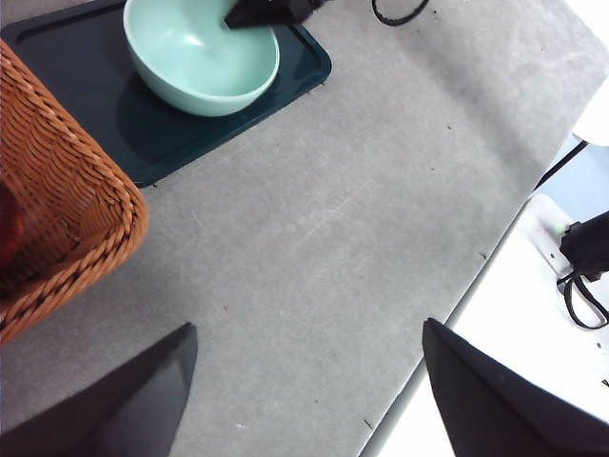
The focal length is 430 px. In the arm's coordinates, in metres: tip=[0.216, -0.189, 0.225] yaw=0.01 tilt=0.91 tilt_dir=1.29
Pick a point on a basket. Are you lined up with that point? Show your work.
Basket: pixel (56, 190)
Where the gripper would land if lowered vertically: (209, 411)
Gap right in the image ≈ -0.118 m
Gap up in the image ≈ 0.125 m
Image right, in the arm's axes = (cos(yaw), sin(yaw)) = (cos(0.01), sin(0.01)) = (1.000, 0.010)
Image up, in the arm's axes = (-sin(yaw), cos(yaw)) = (-0.010, 1.000)
Move = gap right × image right + gap up × image up = -0.118 × (1.000, 0.010) + 0.125 × (-0.010, 1.000) = (-0.119, 0.124) m
Target = tip + move = (0.216, -0.189) + (-0.119, 0.124) = (0.097, -0.065) m
Distance to move = √((-0.119)² + 0.124²) = 0.172 m
Lined up (within 0.02 m)? 0.172 ≥ 0.02, so no
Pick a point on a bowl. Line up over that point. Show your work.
Bowl: pixel (200, 56)
Where the gripper would land if lowered vertically: (209, 411)
Gap right in the image ≈ -0.045 m
Gap up in the image ≈ 0.298 m
Image right, in the arm's axes = (cos(yaw), sin(yaw)) = (cos(0.01), sin(0.01)) = (1.000, 0.010)
Image up, in the arm's axes = (-sin(yaw), cos(yaw)) = (-0.010, 1.000)
Move = gap right × image right + gap up × image up = -0.045 × (1.000, 0.010) + 0.298 × (-0.010, 1.000) = (-0.048, 0.298) m
Target = tip + move = (0.216, -0.189) + (-0.048, 0.298) = (0.168, 0.109) m
Distance to move = √((-0.048)² + 0.298²) = 0.302 m
Lined up before moving (within 0.02 m)? 0.302 ≥ 0.02, so no
